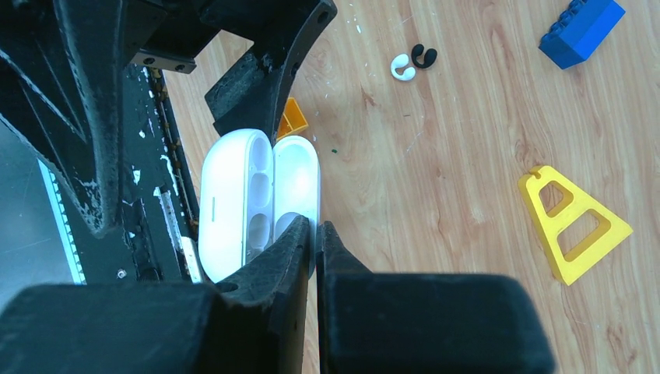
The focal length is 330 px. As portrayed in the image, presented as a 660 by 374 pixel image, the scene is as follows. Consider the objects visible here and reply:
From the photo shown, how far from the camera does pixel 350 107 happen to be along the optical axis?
0.358 meters

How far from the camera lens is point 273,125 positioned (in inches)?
7.56

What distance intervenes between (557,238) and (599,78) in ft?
0.609

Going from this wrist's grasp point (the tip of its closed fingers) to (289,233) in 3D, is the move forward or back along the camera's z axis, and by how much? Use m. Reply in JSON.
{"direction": "back", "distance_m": 0.025}

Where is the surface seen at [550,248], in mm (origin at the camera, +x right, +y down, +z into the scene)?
(246, 69, 363)

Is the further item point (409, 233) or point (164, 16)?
point (409, 233)

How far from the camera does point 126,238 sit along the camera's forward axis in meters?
0.347

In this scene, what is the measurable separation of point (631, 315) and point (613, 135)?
0.693 ft

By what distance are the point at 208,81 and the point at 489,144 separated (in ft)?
1.021

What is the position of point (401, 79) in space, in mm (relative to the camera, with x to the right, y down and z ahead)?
(80, -113, 358)

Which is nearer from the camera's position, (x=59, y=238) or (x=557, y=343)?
(x=59, y=238)

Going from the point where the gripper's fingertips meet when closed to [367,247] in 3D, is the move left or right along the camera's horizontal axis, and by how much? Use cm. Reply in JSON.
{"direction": "right", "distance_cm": 5.1}

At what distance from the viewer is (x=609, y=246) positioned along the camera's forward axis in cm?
36.7

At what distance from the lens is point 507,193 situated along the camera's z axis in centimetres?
37.3

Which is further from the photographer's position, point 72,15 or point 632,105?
point 632,105

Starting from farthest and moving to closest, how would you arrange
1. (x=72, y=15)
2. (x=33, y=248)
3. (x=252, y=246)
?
(x=33, y=248)
(x=252, y=246)
(x=72, y=15)

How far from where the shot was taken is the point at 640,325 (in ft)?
1.279

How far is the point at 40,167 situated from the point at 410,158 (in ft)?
1.270

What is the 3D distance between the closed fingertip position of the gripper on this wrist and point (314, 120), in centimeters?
22.4

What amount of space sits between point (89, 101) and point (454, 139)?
33.9 cm

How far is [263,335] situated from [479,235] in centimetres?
37.0

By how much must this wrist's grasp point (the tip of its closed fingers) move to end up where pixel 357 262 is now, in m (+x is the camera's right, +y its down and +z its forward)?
(0.015, 0.004, -0.055)

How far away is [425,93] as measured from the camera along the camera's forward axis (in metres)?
0.362

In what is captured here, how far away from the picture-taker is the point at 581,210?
1.189 feet

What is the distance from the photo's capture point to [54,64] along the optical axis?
11.4 cm

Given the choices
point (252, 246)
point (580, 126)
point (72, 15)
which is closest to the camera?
point (72, 15)

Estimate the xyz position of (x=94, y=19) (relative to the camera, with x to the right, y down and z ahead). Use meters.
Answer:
(-0.071, -0.051, 0.101)
